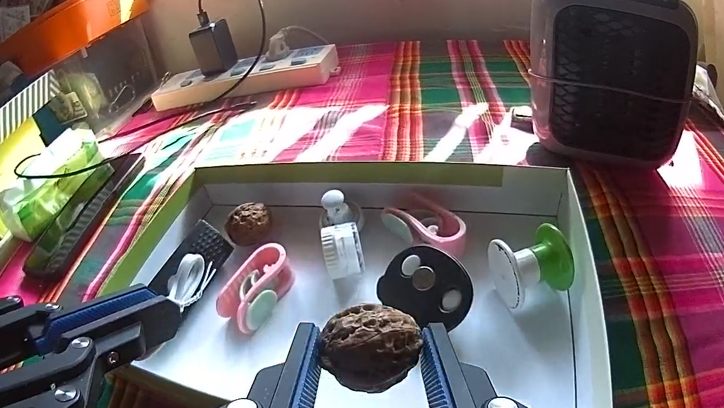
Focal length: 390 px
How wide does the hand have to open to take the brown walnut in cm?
3.0
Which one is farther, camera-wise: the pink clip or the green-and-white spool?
pink clip
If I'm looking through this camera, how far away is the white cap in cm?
19.1
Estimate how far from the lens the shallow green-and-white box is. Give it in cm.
14.1
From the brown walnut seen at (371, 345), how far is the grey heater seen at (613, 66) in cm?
21.9
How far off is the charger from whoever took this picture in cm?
41.5
